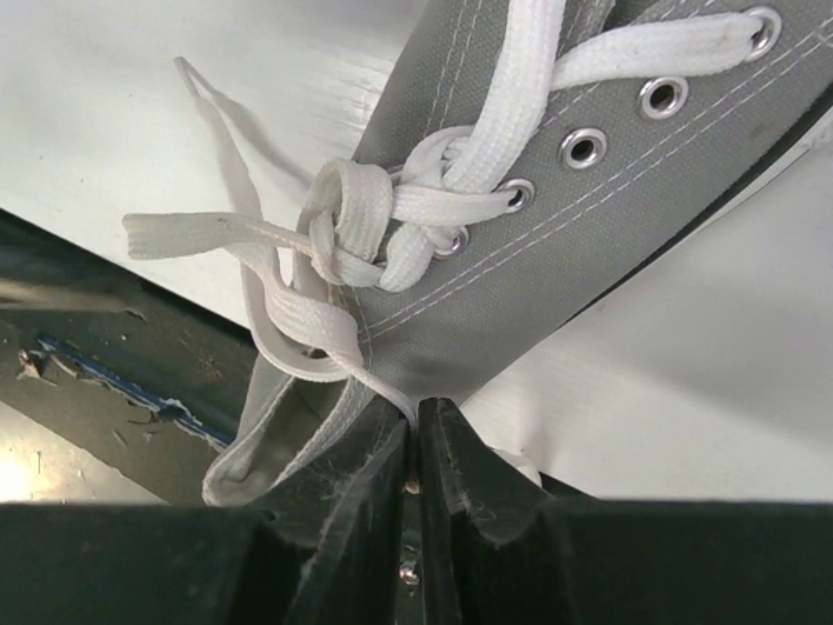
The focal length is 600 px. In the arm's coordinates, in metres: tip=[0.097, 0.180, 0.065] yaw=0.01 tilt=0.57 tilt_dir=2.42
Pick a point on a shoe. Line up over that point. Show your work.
Shoe: at (586, 120)
Where the gripper would land: (416, 396)
Offset right in the image ≈ 0.033 m
Offset up in the image ≈ 0.069 m
Image right, in the arm's axes = (cos(yaw), sin(yaw)) = (cos(0.01), sin(0.01)) = (1.000, 0.010)
Image up, in the arm's axes = (-sin(yaw), cos(yaw)) = (-0.010, 1.000)
Move = offset right * image right + offset up * image up = 0.033 * (1.000, 0.010) + 0.069 * (-0.010, 1.000) = (0.032, 0.069) m
Goal = tip + move = (0.097, 0.180) + (0.032, 0.069) = (0.129, 0.249) m
Distance to move = sqrt(0.032^2 + 0.069^2) = 0.076 m
Lined up to begin with (within 0.02 m)? 0.076 >= 0.02, so no
